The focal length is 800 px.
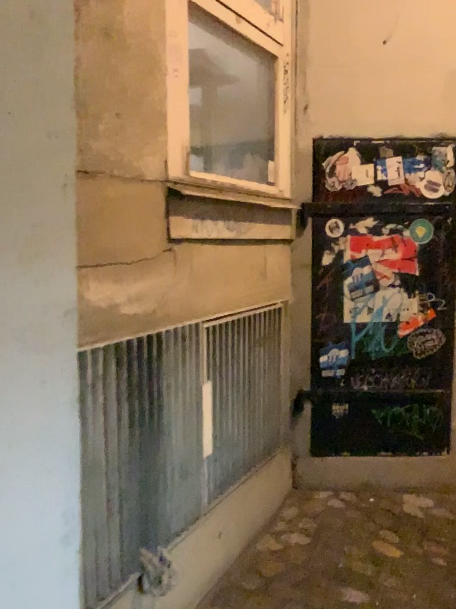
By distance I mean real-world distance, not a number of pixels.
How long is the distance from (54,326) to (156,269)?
531mm

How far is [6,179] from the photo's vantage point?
57.1 inches

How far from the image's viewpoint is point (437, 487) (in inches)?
126

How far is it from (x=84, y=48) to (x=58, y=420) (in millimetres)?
783

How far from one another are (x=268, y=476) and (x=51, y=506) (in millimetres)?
1486

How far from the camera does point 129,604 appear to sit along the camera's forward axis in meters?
1.92

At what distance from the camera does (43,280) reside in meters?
1.56

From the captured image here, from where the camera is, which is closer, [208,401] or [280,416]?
[208,401]

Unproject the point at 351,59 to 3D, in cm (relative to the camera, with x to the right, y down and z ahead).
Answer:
(47, -92, 307)

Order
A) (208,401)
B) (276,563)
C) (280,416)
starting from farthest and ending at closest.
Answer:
1. (280,416)
2. (276,563)
3. (208,401)

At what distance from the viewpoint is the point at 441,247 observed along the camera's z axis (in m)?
3.15

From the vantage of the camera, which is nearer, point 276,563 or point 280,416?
point 276,563

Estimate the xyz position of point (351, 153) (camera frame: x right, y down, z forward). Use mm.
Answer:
(473, -576, 3101)

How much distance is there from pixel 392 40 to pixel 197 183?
47.4 inches

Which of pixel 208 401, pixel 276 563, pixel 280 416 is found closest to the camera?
pixel 208 401

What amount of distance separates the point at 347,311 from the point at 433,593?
114 cm

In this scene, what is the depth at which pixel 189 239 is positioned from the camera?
2.29m

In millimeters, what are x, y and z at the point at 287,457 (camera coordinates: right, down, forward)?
(237, 612, 3162)

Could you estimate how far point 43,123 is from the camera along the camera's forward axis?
1537 mm

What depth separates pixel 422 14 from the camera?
3053mm

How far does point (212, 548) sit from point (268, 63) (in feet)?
5.37

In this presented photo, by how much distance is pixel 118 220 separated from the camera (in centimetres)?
190
